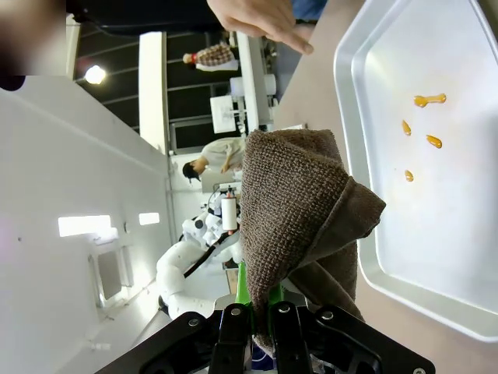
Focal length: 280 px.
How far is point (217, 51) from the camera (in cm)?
466.3
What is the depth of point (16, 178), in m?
1.564
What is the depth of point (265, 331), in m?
0.106
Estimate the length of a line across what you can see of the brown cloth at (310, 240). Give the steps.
Real span ≈ 4.8 cm
Opposite edges: (241, 240), (355, 240)
Apparent span = 355 - 241 = 114 px
